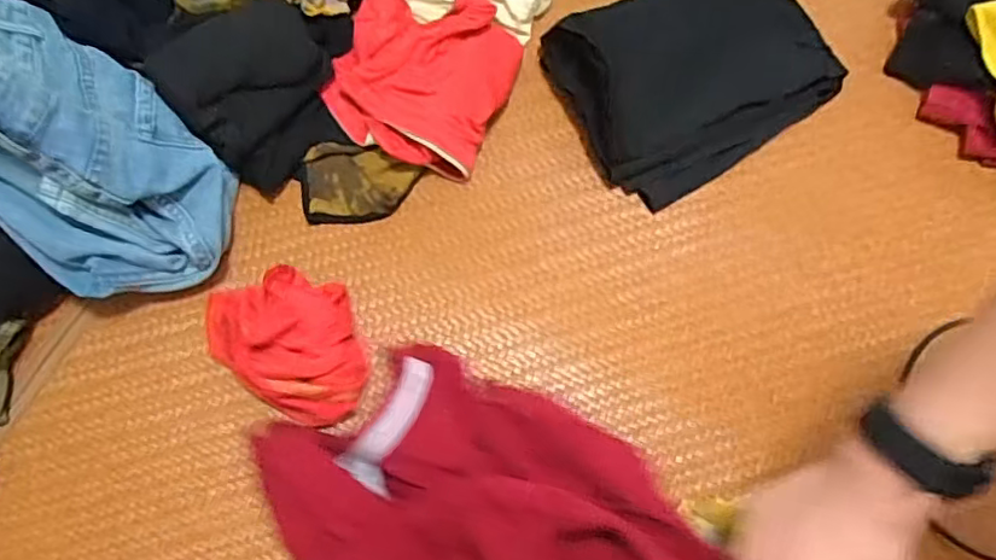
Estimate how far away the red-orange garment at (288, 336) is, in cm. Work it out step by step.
Edges: (208, 348), (368, 348)
True size ≈ 13.4 cm
Size in the image = 368 - 208 = 160 px
Focal length ≈ 690 px
Depth = focal length * true size / size in the image = 690 * 13.4 / 160 = 57.8 cm
